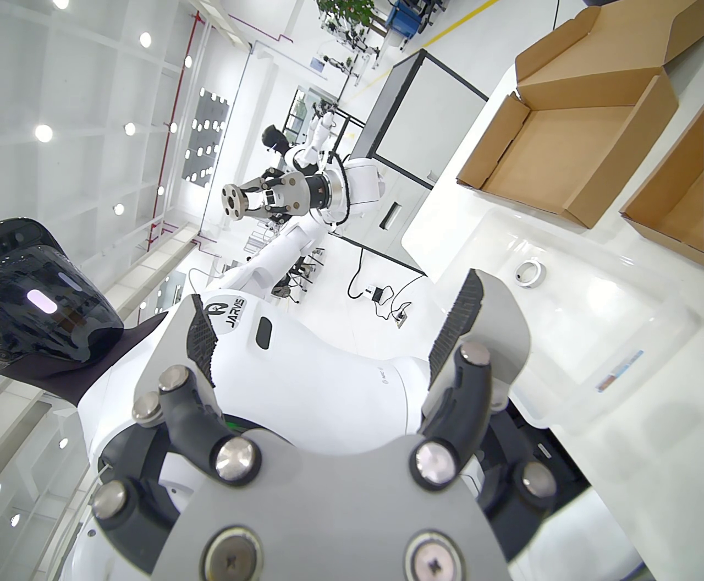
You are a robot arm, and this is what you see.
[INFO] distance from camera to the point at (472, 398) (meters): 0.070
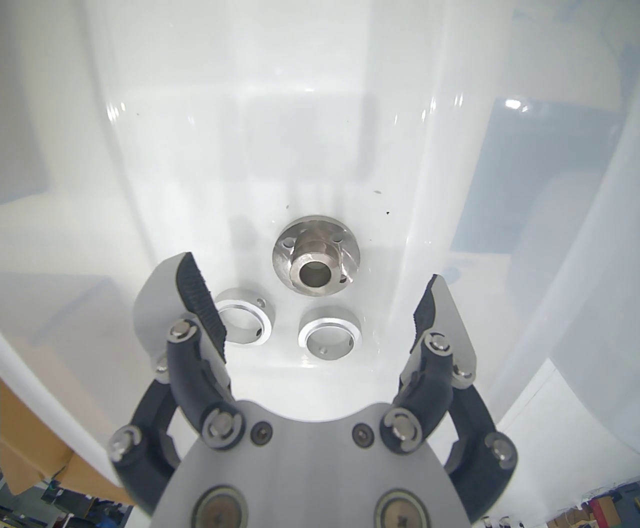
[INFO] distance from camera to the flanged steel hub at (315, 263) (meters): 0.139
